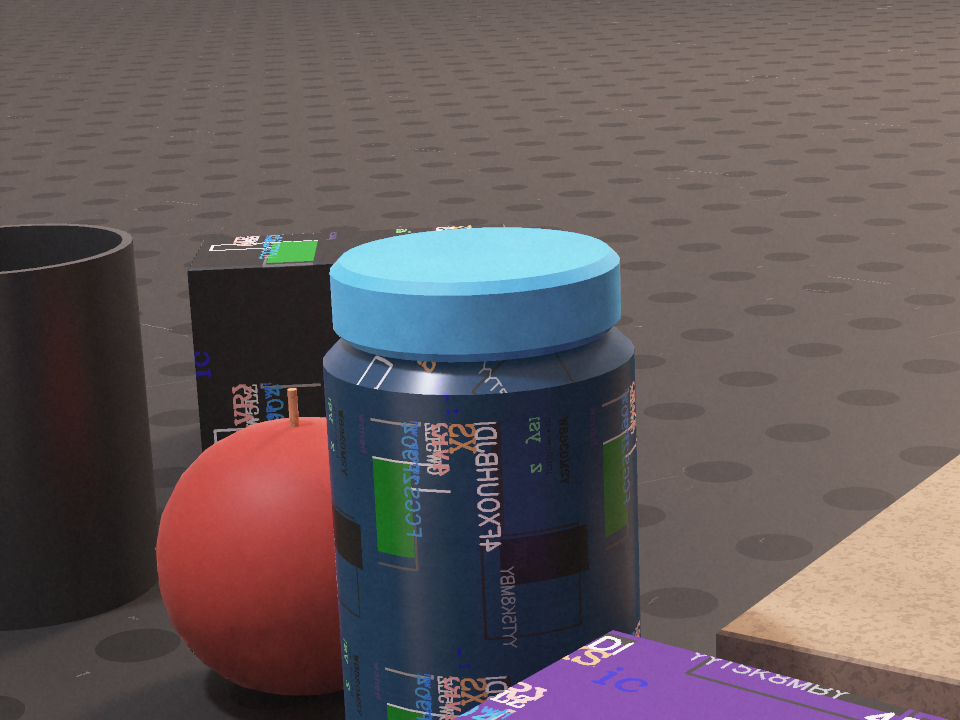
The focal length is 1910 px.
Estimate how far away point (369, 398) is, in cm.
35.6
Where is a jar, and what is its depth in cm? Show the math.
Location: (477, 463)
Opposite edges: (330, 482), (636, 462)
Size in the image = sqrt((636 - 330)**2 + (482 - 462)**2) = 307 px
Physical size ~ 6.0 cm
Distance from the camera = focal length * physical size / size in the image = 1910 * 6.0 / 307 = 37.3 cm
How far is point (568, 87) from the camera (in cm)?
183.6
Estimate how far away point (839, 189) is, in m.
1.23
